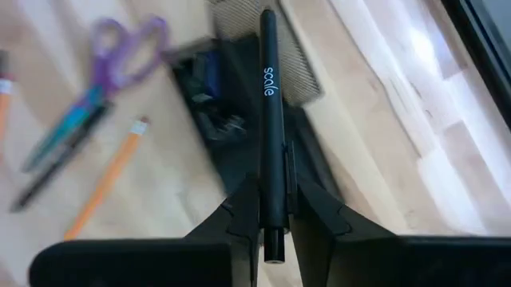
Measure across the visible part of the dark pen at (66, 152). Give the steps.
Real size ≈ 14.6 cm
Endpoints: (15, 211), (110, 103)
Size in the image = √((110 − 15)² + (211 − 103)²) = 144 px
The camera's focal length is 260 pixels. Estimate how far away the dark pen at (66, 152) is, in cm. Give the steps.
Distance = focal length × real size ÷ size in the image = 260 × 14.6 ÷ 144 = 26.4 cm
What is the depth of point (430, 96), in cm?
32.3
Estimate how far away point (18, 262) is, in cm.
26.2
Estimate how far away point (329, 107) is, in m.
0.31
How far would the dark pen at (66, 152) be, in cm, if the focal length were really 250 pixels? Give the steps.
Distance = focal length × real size ÷ size in the image = 250 × 14.6 ÷ 144 = 25.3 cm
